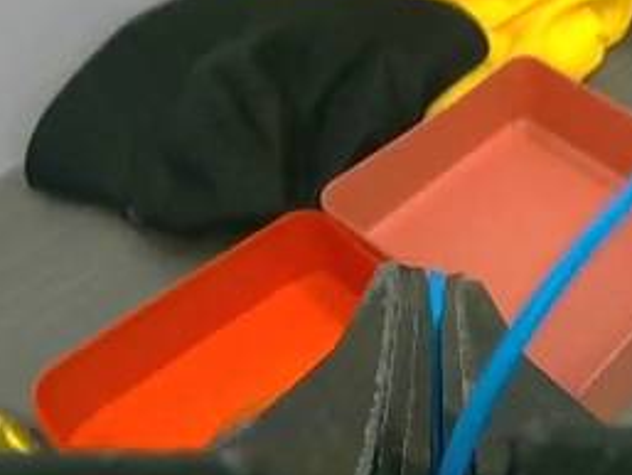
Say the depth of point (389, 185).
60.0 centimetres
How far off is point (89, 355) from point (99, 65)?
22.7 centimetres
Looking at this photo, what's the depth of point (165, 70)?
64.9 centimetres
What depth does the camera see point (99, 65) at?
66.7 centimetres
So how far away from us is point (515, 254) in this picture?
58.6 centimetres
camera to point (89, 355) distance pls
52.6 centimetres
Point (485, 343) closer than 6 centimetres to the lens? Write 1 for yes and 0 for no.
0
